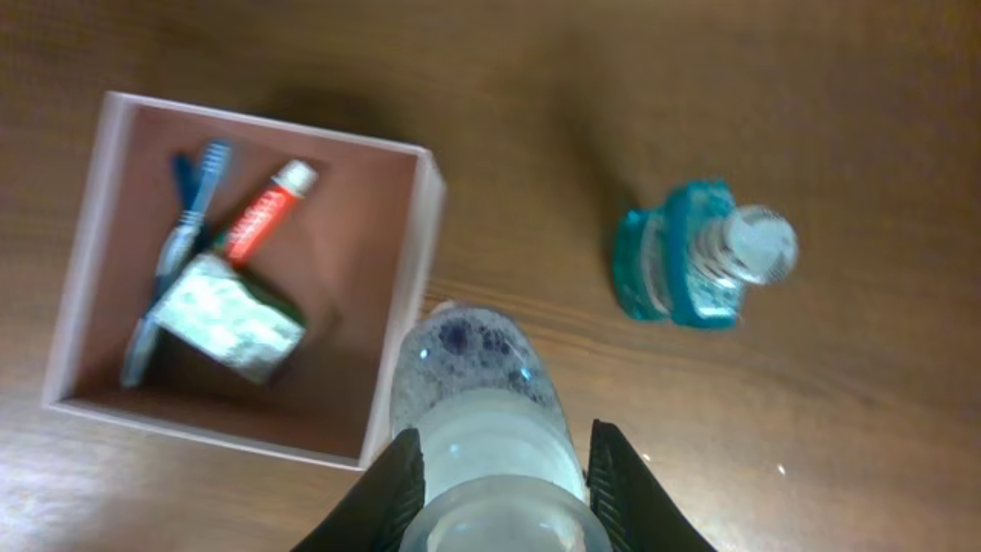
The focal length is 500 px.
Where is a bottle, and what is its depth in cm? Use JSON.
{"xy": [702, 246], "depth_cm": 21.8}
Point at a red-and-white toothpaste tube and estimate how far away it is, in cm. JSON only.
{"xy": [273, 204], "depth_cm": 36.2}
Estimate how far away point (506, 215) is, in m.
0.378
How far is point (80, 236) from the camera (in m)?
0.385
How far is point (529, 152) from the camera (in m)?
0.380
